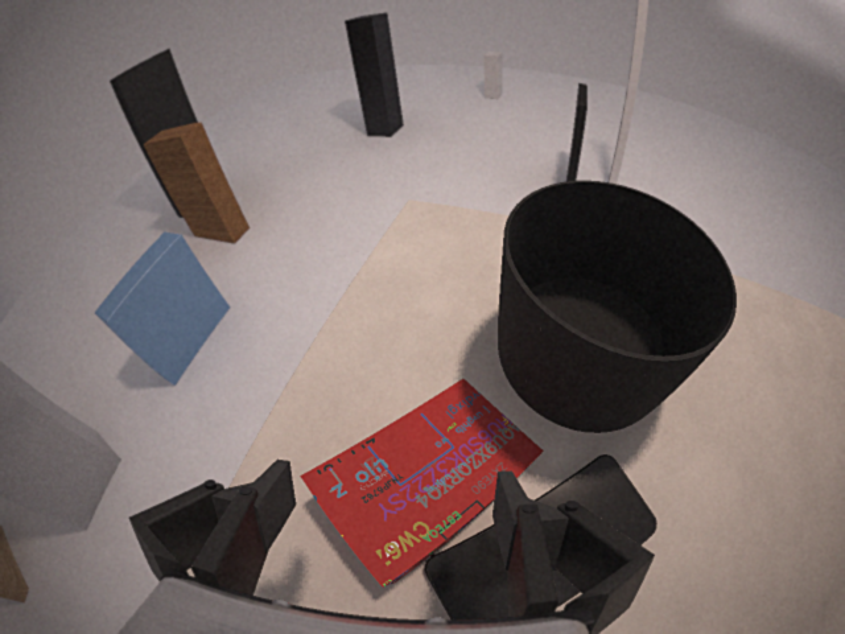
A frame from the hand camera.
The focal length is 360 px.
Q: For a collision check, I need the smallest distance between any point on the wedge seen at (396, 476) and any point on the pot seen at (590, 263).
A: roughly 0.02 m
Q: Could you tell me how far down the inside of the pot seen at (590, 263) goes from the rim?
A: roughly 0.11 m
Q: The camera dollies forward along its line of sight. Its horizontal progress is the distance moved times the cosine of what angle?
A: roughly 52°
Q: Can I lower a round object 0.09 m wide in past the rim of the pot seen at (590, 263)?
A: yes
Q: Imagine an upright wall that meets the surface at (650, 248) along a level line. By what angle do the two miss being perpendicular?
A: roughly 89°
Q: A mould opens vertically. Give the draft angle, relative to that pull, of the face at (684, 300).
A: roughly 1°
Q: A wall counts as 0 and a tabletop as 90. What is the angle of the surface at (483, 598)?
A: roughly 90°
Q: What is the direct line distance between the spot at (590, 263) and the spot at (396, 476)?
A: roughly 0.25 m
